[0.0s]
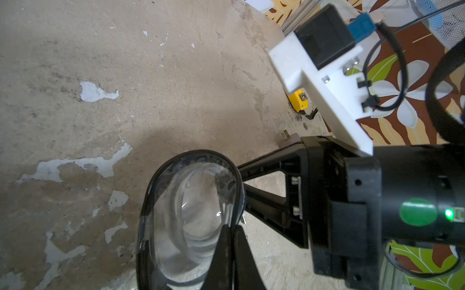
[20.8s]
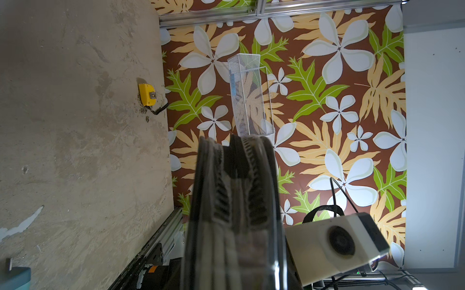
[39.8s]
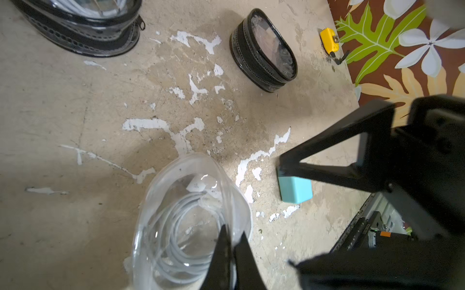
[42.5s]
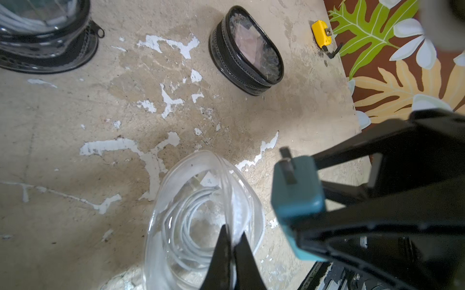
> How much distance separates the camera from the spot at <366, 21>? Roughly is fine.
Its depth is about 51 centimetres.
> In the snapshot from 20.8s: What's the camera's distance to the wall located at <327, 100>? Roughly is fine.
I'd estimate 65 centimetres.
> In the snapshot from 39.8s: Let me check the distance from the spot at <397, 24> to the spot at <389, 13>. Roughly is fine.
Estimated: 4 centimetres.
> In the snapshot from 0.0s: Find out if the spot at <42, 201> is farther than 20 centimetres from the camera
No
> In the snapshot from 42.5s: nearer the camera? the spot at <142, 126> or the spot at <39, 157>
It looks like the spot at <39, 157> is nearer.
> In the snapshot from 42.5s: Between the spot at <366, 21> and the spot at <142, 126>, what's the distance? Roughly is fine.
~71 centimetres
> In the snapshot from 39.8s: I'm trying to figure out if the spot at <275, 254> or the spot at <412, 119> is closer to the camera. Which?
It looks like the spot at <412, 119> is nearer.
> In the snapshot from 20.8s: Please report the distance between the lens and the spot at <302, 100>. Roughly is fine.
The depth is 66 centimetres.
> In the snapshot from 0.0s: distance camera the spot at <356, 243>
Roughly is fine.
Approximately 8 centimetres.
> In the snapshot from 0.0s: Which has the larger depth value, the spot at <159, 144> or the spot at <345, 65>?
The spot at <159, 144>, by depth.
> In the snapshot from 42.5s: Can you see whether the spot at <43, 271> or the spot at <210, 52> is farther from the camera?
That would be the spot at <210, 52>.
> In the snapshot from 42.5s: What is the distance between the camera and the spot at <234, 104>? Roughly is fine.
Approximately 21 centimetres.
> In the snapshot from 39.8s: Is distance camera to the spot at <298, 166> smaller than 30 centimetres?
Yes
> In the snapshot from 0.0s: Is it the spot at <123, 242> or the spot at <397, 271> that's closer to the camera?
Should be the spot at <123, 242>.
